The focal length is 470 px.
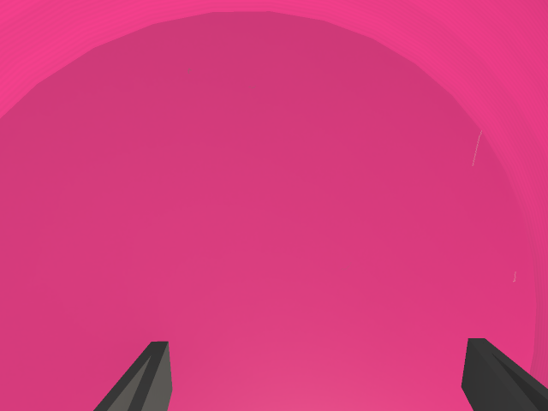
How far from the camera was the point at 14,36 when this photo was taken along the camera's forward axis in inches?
3.62

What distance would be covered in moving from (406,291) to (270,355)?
3.9 centimetres

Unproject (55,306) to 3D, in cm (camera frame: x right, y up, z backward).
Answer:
(-4.5, -2.1, -9.8)

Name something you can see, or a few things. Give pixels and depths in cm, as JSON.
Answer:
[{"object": "plate", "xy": [271, 199], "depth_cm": 11.2}]

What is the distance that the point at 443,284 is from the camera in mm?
127

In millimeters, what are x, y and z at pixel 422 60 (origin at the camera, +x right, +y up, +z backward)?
(38, 37, -122)

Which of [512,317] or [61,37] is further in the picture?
[512,317]

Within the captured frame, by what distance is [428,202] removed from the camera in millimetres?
125

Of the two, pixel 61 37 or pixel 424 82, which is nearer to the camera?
pixel 61 37

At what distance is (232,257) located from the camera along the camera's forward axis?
10.9cm

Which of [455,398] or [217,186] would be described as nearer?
[217,186]

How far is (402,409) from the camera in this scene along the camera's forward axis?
0.12 metres

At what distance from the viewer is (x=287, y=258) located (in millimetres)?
113

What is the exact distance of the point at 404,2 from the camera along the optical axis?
0.12m

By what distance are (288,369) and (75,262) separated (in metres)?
0.06

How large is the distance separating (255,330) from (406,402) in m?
0.05

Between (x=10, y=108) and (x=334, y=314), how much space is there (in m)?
0.09

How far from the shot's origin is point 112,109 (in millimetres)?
100
